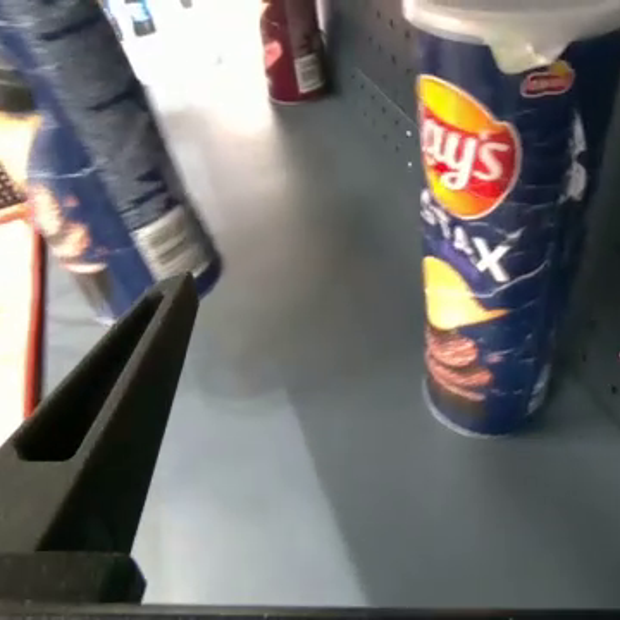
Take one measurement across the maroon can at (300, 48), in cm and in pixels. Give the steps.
Physical size ≈ 5.7 cm
Edges: (263, 53), (323, 46)
Apparent size = √((323 − 263)² + (53 − 46)²) = 60 px
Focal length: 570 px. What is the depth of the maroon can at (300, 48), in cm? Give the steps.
Distance from the camera = focal length × physical size / apparent size = 570 × 5.7 / 60 = 54.1 cm
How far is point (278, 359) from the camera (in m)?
0.34
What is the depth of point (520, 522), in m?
0.27
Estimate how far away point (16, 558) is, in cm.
6.2
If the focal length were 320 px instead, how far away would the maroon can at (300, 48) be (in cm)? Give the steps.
Distance from the camera = focal length × physical size / apparent size = 320 × 5.7 / 60 = 30.4 cm
